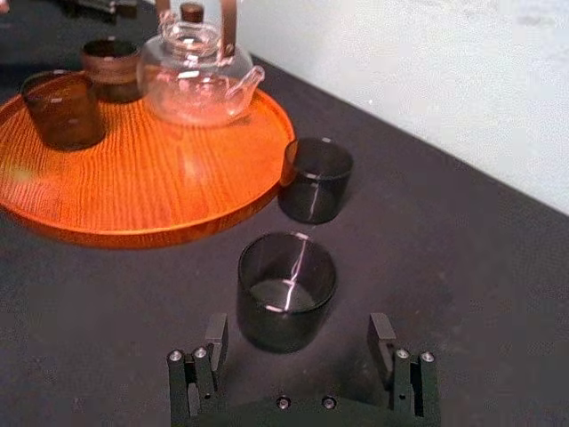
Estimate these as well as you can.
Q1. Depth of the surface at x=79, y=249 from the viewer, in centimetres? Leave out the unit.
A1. 28.7

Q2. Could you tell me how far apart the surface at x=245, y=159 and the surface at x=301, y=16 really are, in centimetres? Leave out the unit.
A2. 28.2

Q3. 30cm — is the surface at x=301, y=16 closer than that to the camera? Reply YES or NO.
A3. NO

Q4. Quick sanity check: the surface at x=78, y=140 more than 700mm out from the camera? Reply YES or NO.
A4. NO

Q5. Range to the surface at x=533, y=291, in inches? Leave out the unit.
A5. 12.2

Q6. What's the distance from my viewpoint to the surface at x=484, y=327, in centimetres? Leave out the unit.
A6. 27.8

